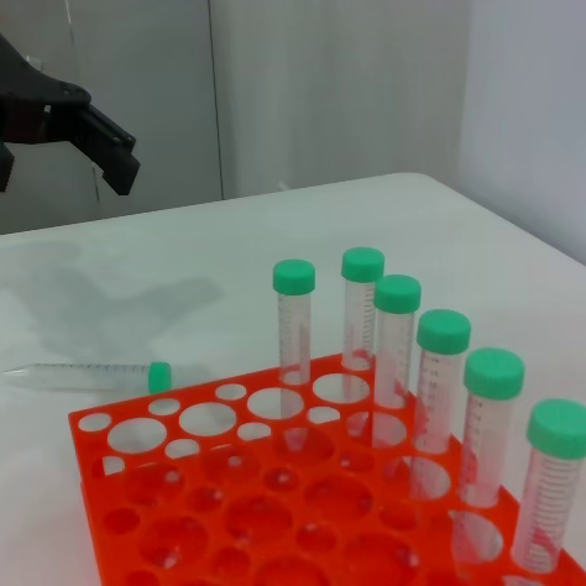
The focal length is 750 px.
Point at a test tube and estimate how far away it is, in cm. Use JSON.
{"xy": [362, 263], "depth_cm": 32.8}
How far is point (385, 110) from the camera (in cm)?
89.1
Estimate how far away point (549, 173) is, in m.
0.63
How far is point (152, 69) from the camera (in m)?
1.54
